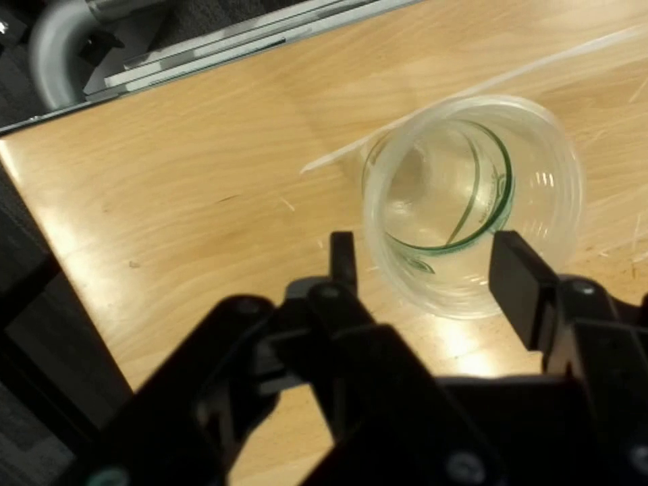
<question>Ranking the spot at pixel <622, 156> and the spot at pixel <640, 443> by distance from the camera, which comes out farther?</question>
<answer>The spot at pixel <622, 156>.</answer>
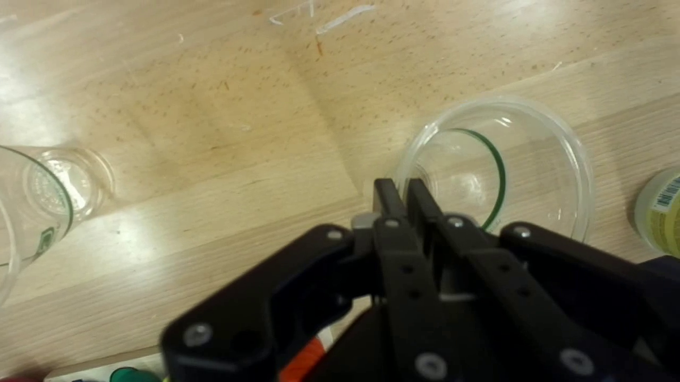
<question>Ranking the spot at pixel <191, 59> and the spot at pixel <373, 349> by distance from the camera, which comes out farther?</question>
<answer>The spot at pixel <191, 59>.</answer>
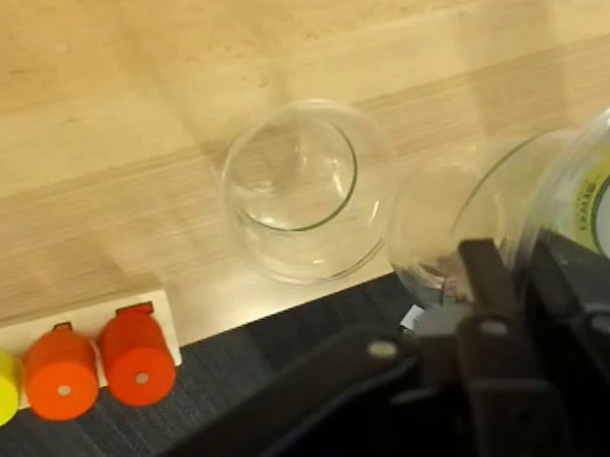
<question>Ranking the spot at pixel <50, 136> and the spot at pixel <542, 107> by distance from the camera, which comes out farther?</question>
<answer>The spot at pixel <542, 107>.</answer>
